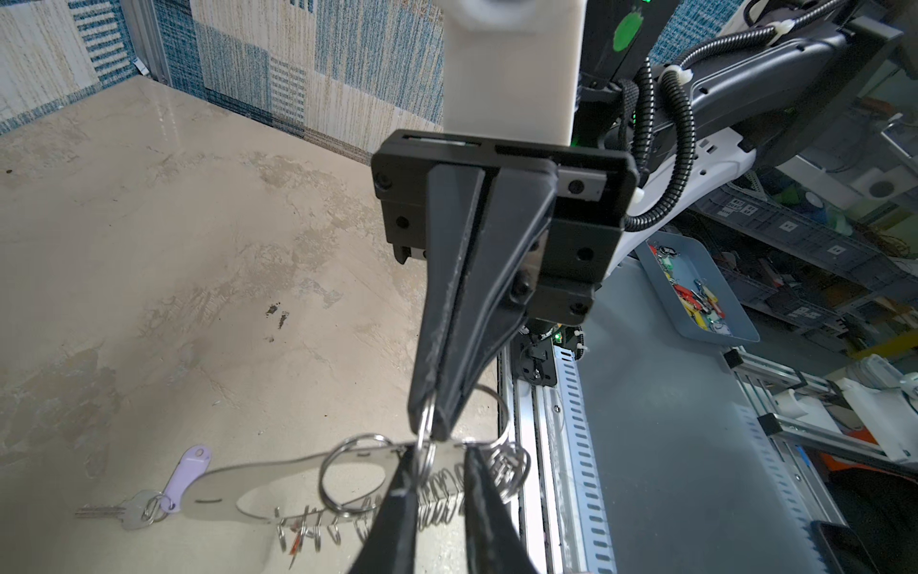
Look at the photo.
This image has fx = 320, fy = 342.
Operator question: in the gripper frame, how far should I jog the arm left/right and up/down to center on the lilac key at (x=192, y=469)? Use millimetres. Left 220 mm, then down 180 mm
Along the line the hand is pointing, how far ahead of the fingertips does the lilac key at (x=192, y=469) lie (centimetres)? About 11.8 cm
